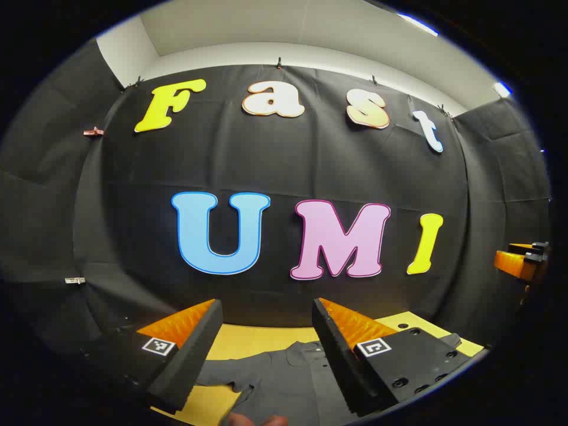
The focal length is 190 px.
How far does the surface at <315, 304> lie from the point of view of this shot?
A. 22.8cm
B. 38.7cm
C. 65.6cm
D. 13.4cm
D
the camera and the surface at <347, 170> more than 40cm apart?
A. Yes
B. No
A
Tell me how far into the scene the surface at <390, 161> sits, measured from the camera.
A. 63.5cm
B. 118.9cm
A
